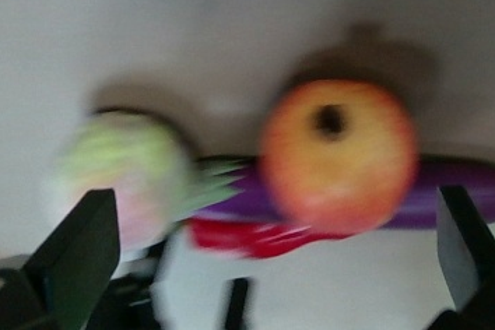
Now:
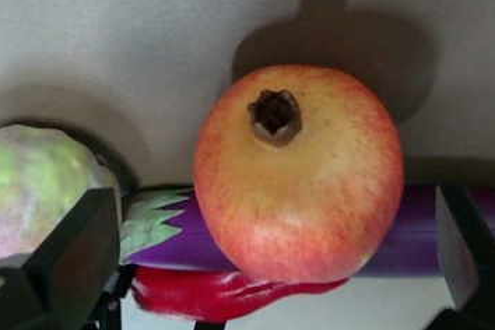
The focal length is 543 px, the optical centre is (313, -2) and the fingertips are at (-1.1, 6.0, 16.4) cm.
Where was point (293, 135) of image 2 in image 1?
[341, 134]
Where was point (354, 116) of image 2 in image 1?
[383, 122]
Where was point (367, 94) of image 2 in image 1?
[392, 104]
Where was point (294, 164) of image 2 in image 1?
[341, 155]
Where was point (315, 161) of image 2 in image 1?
[356, 153]
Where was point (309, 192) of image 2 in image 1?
[352, 174]
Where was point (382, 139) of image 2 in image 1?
[403, 138]
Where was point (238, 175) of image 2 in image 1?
[301, 161]
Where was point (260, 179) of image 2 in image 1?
[317, 164]
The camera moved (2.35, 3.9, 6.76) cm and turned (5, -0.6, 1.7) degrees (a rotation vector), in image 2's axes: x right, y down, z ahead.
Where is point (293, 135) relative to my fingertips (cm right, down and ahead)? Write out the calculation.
In image 1: (341, 134)
Lens distortion: small
With the camera's turn undone = (341, 134) rotated by (-5, 0.6, -1.7) degrees = (352, 185)
Parallax in x = 352 - 293 = 59 px
Pixels from centre = 352 - 313 = 39 px
Depth = (focal length × move right - pixels from centre × move ahead) / parallax = (543 × 2.35 - 39 × 6.76) / 59 = (1276.05 - 263.64) / 59 = 1012.41 / 59 = 17.2 cm
Right of the camera = (x - centre x) × depth / focal length = (293 - 313) × 17.2 / 543 = -0.6 cm
Down from the camera = (y - centre y) × depth / focal length = (135 - (-2)) × 17.2 / 543 = 4.3 cm
Offset = (right, down, depth) - fingertips = (-0.6, 4.3, 17.2) - (-1.1, 6.0, 16.4) = (0.5, -1.7, 0.8) cm
Between the fingers? maybe
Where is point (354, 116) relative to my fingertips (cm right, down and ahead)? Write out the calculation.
In image 1: (383, 122)
Lens distortion: small
With the camera's turn undone = (383, 122) rotated by (-5, 0.6, -1.7) degrees = (395, 171)
Parallax in y = 171 - 116 = 55 px
Pixels from centre = 171 - (-2) = 173 px
Depth = (focal length × move down - pixels from centre × move ahead) / parallax = (543 × 3.9 - 173 × 6.76) / 55 = (2117.7 - 1169.48) / 55 = 948.22 / 55 = 17.2 cm
Right of the camera = (x - centre x) × depth / focal length = (354 - 313) × 17.2 / 543 = 1.3 cm
Down from the camera = (y - centre y) × depth / focal length = (116 - (-2)) × 17.2 / 543 = 3.7 cm
Offset = (right, down, depth) - fingertips = (1.3, 3.7, 17.2) - (-1.1, 6.0, 16.4) = (2.4, -2.3, 0.8) cm
Between the fingers? no
